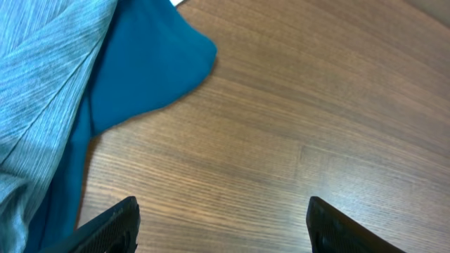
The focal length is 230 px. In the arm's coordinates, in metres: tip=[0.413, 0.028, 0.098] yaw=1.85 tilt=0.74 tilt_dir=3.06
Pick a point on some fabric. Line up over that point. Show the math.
Fabric: pixel (53, 30)
Spot straight below the gripper: (185, 192)
Offset right in the image ≈ -0.101 m
Offset up in the image ≈ 0.109 m
Image right, in the arm's axes = (cos(yaw), sin(yaw)) = (cos(1.85), sin(1.85)) = (-0.276, 0.961)
Image up, in the arm's axes = (-sin(yaw), cos(yaw)) = (-0.961, -0.276)
Move = offset right × image right + offset up × image up = -0.101 × (-0.276, 0.961) + 0.109 × (-0.961, -0.276) = (-0.077, -0.127) m
Goal = tip + move = (0.413, 0.028) + (-0.077, -0.127) = (0.336, -0.099) m
Length of the move = √((-0.077)² + (-0.127)²) = 0.149 m
Lined up before moving (within 0.02 m)? 0.149 ≥ 0.02, so no
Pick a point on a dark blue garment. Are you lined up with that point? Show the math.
Dark blue garment: pixel (155, 60)
Spot straight below the gripper: (185, 192)
Offset right in the image ≈ -0.033 m
Offset up in the image ≈ 0.113 m
Image right, in the arm's axes = (cos(yaw), sin(yaw)) = (cos(1.85), sin(1.85)) = (-0.276, 0.961)
Image up, in the arm's axes = (-sin(yaw), cos(yaw)) = (-0.961, -0.276)
Move = offset right × image right + offset up × image up = -0.033 × (-0.276, 0.961) + 0.113 × (-0.961, -0.276) = (-0.099, -0.063) m
Goal = tip + move = (0.413, 0.028) + (-0.099, -0.063) = (0.314, -0.035) m
Length of the move = √((-0.099)² + (-0.063)²) = 0.117 m
Lined up (within 0.02 m)? 0.117 ≥ 0.02, so no
